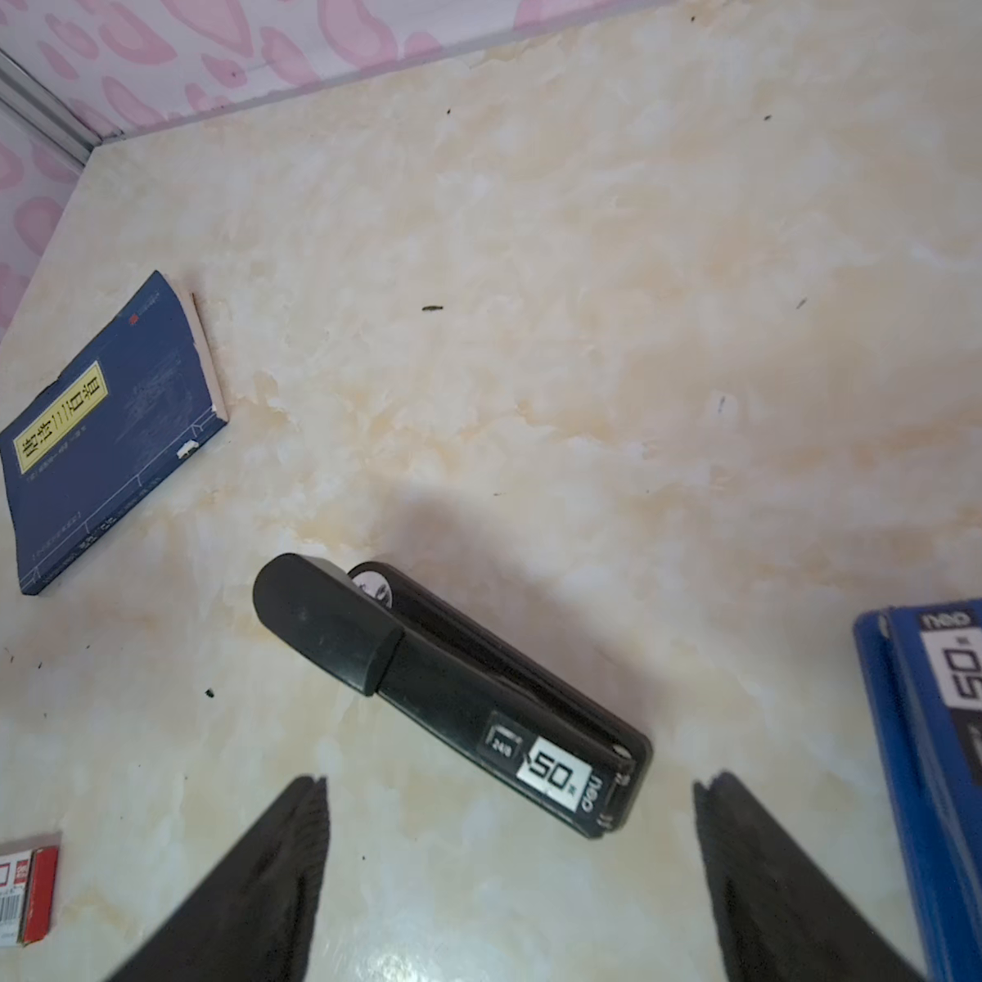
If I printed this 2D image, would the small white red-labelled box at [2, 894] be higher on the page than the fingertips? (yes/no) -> no
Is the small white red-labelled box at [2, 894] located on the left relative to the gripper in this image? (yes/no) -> yes
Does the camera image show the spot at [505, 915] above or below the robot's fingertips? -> below
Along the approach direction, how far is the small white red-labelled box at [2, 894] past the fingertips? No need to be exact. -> ~11 cm
